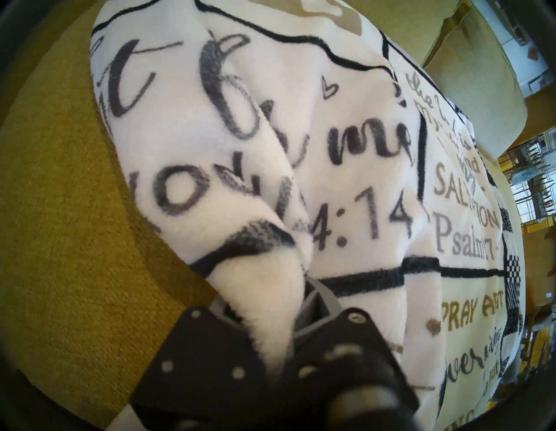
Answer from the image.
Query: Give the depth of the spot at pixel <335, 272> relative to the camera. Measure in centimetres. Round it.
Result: Roughly 11 cm from the viewpoint.
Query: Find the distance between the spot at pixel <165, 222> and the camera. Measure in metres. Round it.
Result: That's 0.08 m.
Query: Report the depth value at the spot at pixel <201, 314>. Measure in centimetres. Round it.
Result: Close to 8 cm.
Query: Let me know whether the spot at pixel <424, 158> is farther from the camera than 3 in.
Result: Yes
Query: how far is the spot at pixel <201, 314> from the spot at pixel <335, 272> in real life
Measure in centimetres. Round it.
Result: ~7 cm
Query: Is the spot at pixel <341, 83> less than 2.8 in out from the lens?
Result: No
